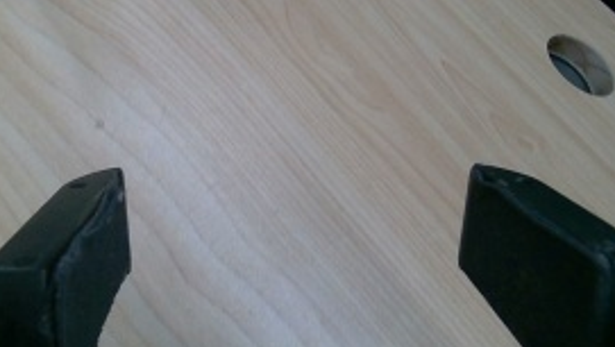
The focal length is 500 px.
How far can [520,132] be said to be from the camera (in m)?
0.275

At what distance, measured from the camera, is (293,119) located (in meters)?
0.222

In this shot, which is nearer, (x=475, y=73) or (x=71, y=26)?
(x=71, y=26)

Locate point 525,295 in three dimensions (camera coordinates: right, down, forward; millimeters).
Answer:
(35, 20, 85)

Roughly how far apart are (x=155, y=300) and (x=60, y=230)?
0.103m

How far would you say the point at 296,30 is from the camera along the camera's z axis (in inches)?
9.83

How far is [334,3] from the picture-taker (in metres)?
0.271

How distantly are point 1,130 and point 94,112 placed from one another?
3.4cm

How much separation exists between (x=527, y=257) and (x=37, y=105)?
0.173m

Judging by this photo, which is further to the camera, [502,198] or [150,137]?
[150,137]

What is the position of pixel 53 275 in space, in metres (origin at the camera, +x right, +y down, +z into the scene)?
(-0.033, 0.013, 0.061)

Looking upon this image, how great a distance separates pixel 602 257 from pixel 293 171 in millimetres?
147

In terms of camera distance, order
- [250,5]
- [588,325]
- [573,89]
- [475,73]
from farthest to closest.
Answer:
[573,89] > [475,73] > [250,5] > [588,325]

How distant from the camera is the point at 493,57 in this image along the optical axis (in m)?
0.298

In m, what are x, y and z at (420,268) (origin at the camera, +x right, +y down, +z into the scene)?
(0.046, 0.039, 0.212)

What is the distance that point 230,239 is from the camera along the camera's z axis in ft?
0.607

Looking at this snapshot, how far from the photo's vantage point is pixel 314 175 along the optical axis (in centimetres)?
21.2

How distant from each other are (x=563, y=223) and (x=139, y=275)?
0.437 feet

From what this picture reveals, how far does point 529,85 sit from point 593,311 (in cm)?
25.4

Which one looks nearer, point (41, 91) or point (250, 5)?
point (41, 91)

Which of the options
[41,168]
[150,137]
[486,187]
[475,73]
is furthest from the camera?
[475,73]

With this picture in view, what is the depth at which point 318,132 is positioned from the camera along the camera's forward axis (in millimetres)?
224

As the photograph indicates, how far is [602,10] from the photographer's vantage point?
0.370 meters
